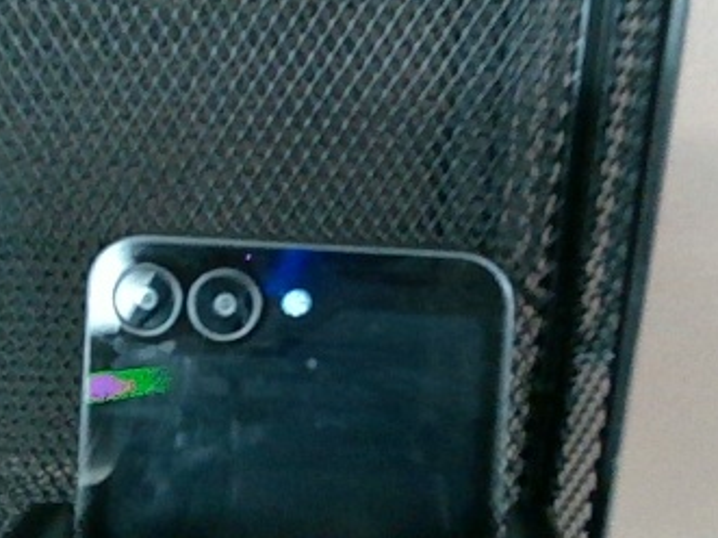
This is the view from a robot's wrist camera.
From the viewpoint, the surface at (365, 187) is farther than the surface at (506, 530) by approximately 12cm.
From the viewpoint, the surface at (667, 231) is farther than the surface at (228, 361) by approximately 16cm.
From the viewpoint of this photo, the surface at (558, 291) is 15cm away.
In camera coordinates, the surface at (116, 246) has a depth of 14cm.
